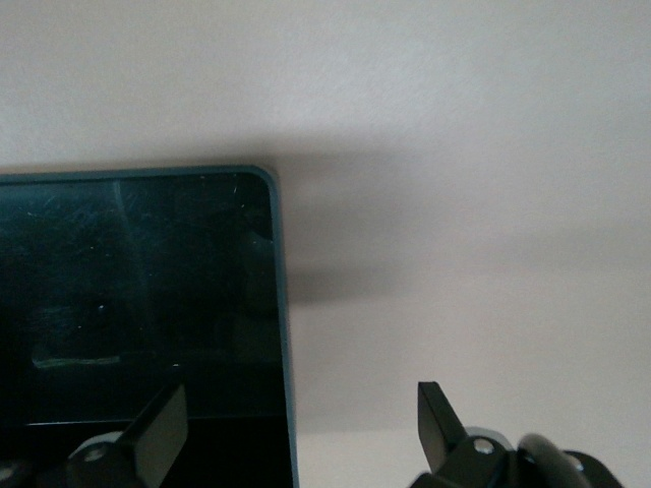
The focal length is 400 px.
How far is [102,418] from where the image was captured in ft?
1.164

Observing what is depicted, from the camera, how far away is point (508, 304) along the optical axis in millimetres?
329

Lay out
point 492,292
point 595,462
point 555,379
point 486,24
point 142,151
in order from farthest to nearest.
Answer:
1. point 555,379
2. point 492,292
3. point 142,151
4. point 486,24
5. point 595,462

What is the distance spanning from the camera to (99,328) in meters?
0.330

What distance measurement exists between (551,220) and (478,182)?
0.069 metres

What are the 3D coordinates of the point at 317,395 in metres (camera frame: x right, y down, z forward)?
(-0.009, 0.135, 0.353)

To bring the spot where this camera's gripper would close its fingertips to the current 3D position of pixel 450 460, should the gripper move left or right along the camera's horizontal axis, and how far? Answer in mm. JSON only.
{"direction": "right", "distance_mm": 42}

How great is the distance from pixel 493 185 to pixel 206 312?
251 millimetres

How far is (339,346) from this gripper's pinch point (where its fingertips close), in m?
0.178

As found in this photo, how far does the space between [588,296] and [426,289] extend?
0.138 meters

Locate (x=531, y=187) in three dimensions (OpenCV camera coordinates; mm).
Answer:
(157, -45, 301)

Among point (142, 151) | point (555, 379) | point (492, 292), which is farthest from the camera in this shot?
point (555, 379)

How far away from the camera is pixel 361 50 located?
0.272 meters

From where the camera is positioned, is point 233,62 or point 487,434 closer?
point 233,62

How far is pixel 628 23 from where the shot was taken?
270 millimetres

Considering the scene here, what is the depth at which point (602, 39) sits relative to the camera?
27.2 cm

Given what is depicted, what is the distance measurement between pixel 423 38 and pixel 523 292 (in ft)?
0.702

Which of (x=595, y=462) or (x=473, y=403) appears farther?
(x=473, y=403)

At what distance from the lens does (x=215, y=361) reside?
340 mm

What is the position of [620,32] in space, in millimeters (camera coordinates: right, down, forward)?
(203, -148, 271)

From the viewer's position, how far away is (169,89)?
0.913 ft

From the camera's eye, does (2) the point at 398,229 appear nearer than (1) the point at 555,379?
Yes

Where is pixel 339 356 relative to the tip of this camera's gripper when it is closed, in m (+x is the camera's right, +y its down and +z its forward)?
(0.020, 0.036, 0.178)

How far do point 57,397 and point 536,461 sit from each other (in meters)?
0.393

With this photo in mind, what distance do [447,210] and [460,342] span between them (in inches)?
4.62

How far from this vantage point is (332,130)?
11.33 inches

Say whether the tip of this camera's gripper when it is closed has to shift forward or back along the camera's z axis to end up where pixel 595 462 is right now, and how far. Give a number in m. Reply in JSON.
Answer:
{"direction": "back", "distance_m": 0.069}
